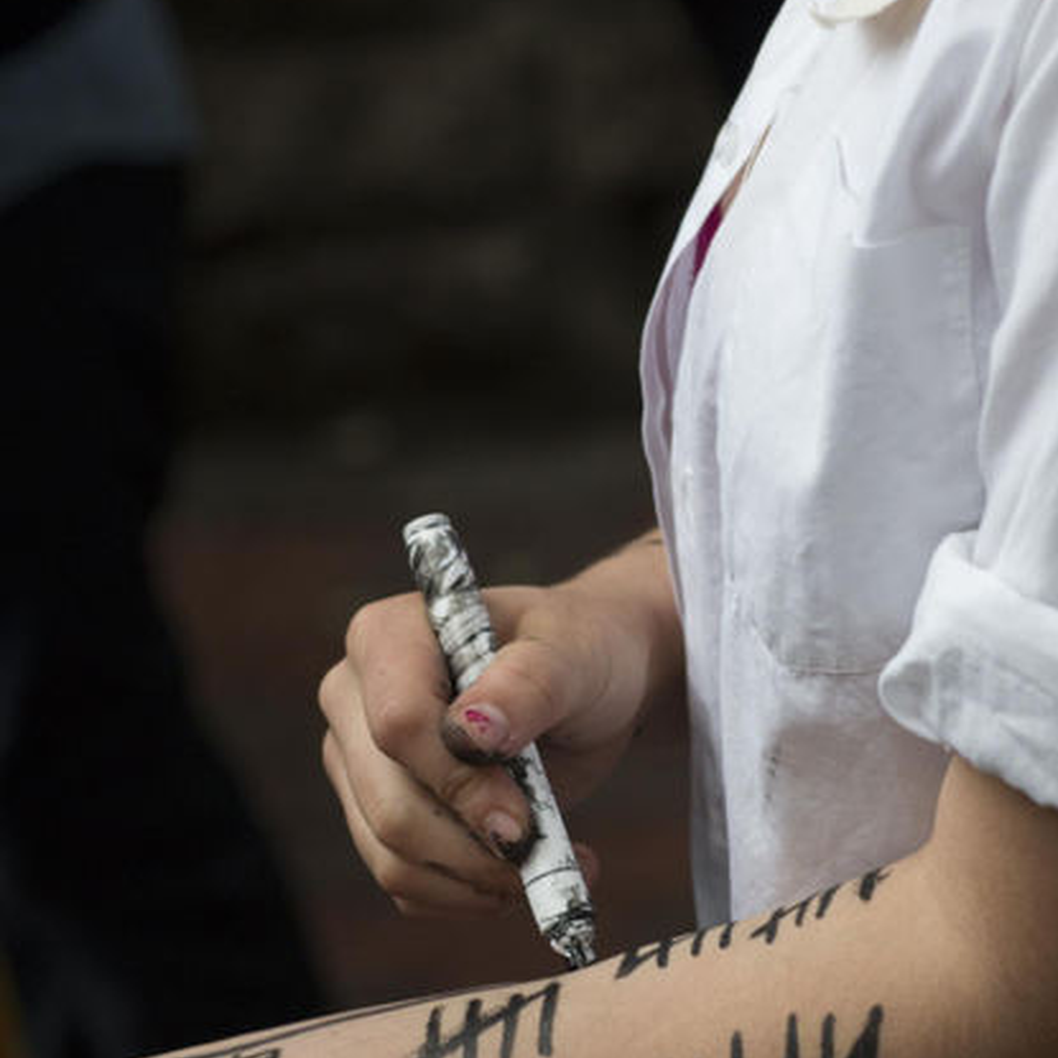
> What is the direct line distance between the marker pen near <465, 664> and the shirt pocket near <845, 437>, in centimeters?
17.5 centimeters
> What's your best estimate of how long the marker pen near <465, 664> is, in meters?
0.140 meters
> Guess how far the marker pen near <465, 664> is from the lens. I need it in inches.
41.5 inches
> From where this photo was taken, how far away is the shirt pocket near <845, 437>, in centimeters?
92.2 centimeters
